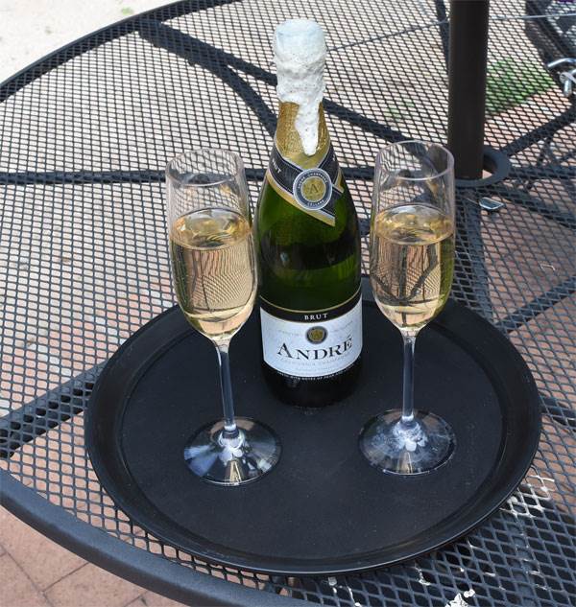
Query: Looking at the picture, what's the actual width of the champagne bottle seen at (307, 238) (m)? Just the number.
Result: 0.079
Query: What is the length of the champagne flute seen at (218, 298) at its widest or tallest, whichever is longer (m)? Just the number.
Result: 0.239
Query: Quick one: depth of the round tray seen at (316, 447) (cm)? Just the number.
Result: 104.5
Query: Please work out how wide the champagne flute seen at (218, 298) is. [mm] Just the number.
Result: 56
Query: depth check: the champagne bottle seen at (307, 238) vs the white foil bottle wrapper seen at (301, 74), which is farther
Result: champagne bottle
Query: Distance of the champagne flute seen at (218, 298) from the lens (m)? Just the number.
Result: 0.962
